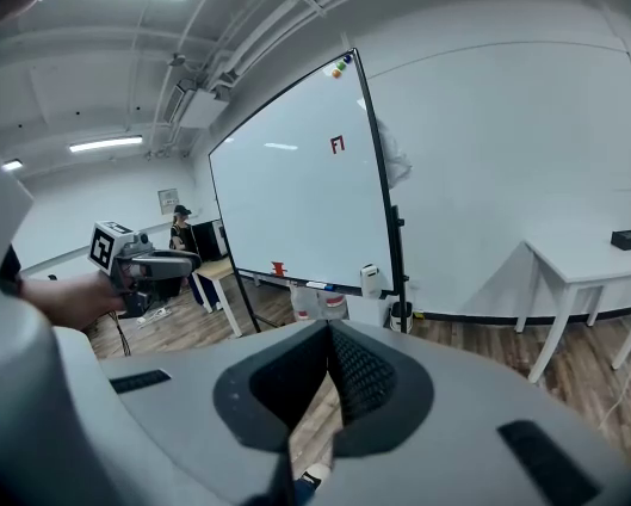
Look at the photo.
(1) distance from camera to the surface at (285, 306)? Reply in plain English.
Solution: It's about 90.0 in away.
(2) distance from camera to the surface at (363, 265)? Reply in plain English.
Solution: It's about 26.9 in away.
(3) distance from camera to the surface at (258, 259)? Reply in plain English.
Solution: It's about 44.3 in away.
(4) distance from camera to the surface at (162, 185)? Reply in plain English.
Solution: It's about 134.9 in away.
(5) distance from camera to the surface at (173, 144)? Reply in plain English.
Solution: It's about 123.1 in away.
